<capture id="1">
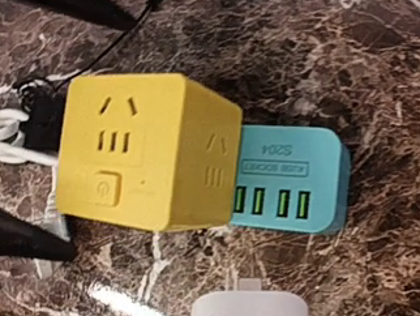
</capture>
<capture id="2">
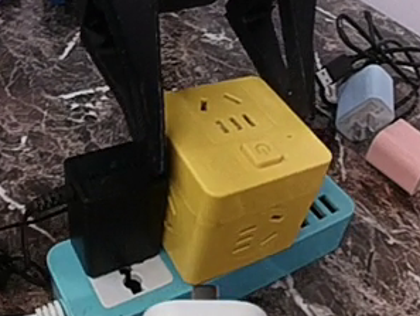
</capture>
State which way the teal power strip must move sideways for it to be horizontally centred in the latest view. Right
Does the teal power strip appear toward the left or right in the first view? Right
